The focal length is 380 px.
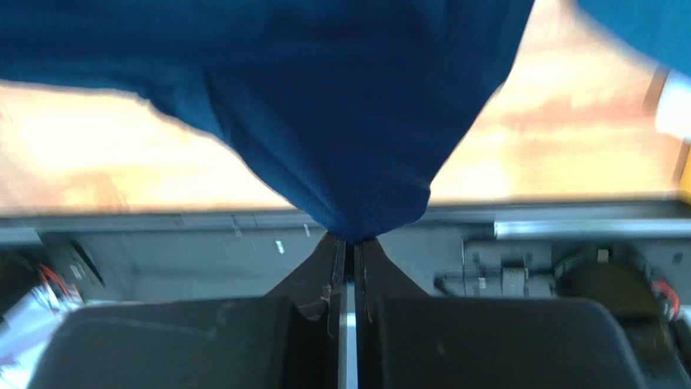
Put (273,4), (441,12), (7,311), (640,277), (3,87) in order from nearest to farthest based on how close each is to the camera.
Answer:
1. (441,12)
2. (273,4)
3. (640,277)
4. (3,87)
5. (7,311)

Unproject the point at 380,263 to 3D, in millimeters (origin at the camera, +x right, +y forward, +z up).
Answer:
(9, 101, -18)

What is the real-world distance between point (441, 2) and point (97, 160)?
323 mm

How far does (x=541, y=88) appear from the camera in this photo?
233mm

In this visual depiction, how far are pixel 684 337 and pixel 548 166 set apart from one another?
122 mm

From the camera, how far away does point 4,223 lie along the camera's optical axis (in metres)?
0.440

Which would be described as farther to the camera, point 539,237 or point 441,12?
point 539,237

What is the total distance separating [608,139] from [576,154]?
0.067 feet

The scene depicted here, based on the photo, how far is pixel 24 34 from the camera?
0.881ft

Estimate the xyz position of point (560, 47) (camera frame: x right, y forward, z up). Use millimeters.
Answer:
(126, 217, 86)

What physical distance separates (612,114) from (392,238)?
0.596ft

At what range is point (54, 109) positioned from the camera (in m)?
0.326

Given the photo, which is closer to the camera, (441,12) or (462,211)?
(441,12)

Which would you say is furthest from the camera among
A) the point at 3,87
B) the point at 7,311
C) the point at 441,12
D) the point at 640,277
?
the point at 7,311

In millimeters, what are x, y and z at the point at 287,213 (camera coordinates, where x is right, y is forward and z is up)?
(-51, 340, -17)

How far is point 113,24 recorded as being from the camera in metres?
0.259

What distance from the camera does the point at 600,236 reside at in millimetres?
279

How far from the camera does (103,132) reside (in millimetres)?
329

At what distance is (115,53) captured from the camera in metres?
0.269

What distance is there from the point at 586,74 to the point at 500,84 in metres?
0.050

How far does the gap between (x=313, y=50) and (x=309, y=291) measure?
18.6cm

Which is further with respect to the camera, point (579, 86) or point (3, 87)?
point (3, 87)

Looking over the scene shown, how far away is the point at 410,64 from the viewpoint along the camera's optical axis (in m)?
0.226
